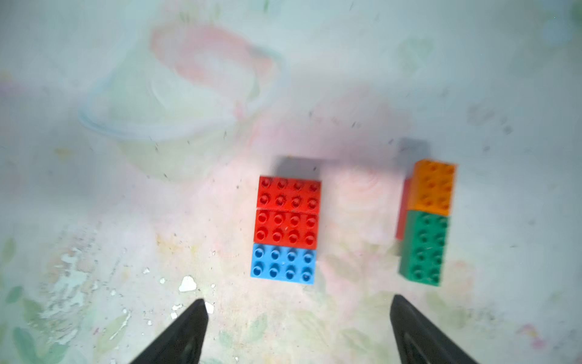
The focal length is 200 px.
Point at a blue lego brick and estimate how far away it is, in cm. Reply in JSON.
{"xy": [279, 263], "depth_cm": 20.3}
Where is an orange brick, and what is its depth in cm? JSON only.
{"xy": [433, 175], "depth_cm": 20.0}
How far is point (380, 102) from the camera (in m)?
0.248
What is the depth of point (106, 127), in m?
0.269
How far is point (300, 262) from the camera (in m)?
0.202
